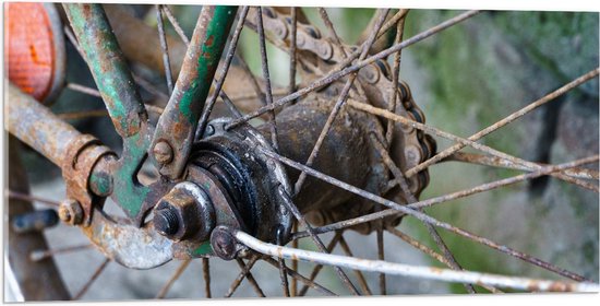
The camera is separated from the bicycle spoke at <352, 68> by twenty-one inches.
